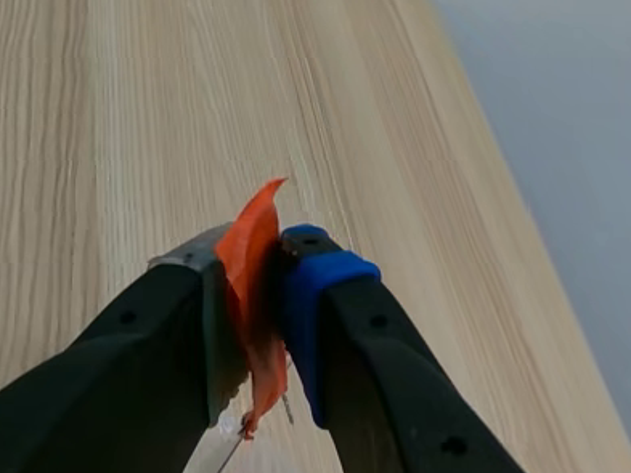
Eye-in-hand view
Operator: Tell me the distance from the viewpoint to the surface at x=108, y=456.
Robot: About 76 mm from the camera.
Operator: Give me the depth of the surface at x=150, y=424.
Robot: Roughly 86 mm.
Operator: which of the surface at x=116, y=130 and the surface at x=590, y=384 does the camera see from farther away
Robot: It's the surface at x=590, y=384.
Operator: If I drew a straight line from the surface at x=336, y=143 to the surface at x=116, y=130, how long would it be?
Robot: That's roughly 174 mm.
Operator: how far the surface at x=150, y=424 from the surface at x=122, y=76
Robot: I get 377 mm.
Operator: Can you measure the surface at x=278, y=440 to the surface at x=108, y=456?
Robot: ~275 mm
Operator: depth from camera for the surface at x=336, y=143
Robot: Looks like 498 mm.
